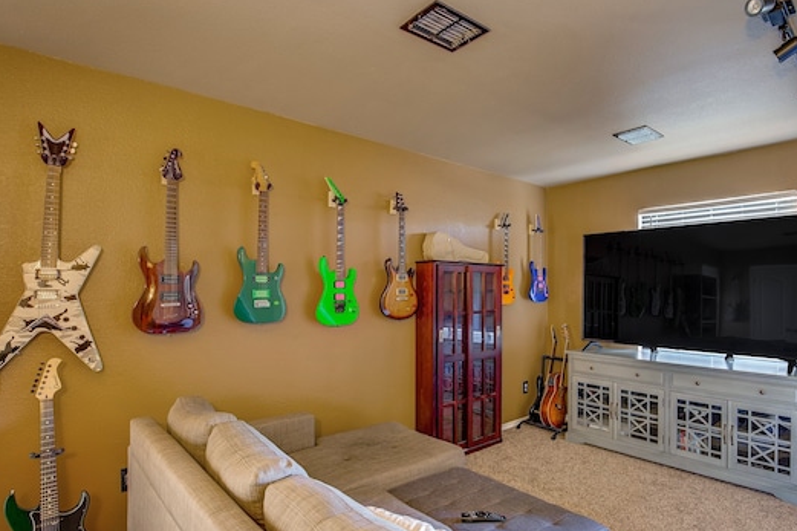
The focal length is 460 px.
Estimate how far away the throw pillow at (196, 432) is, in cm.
186.1
